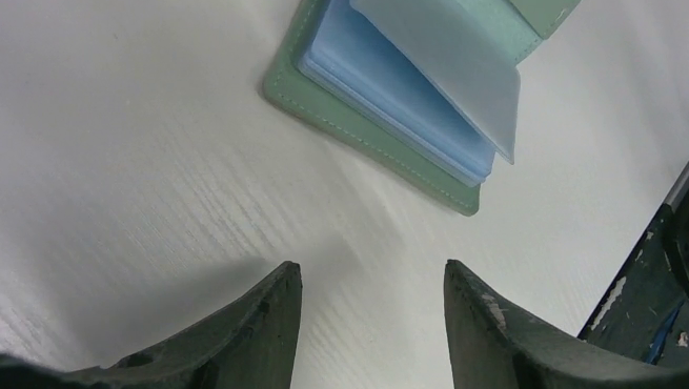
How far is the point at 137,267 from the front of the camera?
5.34 inches

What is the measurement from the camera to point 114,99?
13.5 cm

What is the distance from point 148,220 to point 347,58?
3.35 inches

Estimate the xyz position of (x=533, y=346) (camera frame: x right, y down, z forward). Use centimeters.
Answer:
(3.3, 2.6, 7.5)

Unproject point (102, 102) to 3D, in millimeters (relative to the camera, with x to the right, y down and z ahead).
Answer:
(-68, -26, 134)

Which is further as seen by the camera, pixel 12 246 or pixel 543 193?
pixel 543 193

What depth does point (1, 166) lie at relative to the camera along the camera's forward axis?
122 millimetres

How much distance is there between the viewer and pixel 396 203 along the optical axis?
184 mm

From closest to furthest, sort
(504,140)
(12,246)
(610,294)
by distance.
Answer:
(12,246), (504,140), (610,294)

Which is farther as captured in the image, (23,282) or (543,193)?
(543,193)

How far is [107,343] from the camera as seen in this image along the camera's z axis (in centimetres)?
13.1

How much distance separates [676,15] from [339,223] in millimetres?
324

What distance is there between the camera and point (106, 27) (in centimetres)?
13.6

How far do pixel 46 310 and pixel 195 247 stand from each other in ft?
0.134

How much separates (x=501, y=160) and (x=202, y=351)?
6.96 inches

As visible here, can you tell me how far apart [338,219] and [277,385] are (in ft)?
0.239

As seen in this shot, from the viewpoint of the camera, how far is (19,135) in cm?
12.4

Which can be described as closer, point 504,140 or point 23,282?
point 23,282

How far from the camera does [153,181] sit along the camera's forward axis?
139 millimetres

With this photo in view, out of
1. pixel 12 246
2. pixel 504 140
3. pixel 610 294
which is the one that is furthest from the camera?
pixel 610 294

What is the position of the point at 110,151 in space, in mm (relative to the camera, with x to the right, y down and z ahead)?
(-66, -12, 134)

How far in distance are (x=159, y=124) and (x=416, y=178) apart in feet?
0.316

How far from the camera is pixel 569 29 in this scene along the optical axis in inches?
9.89
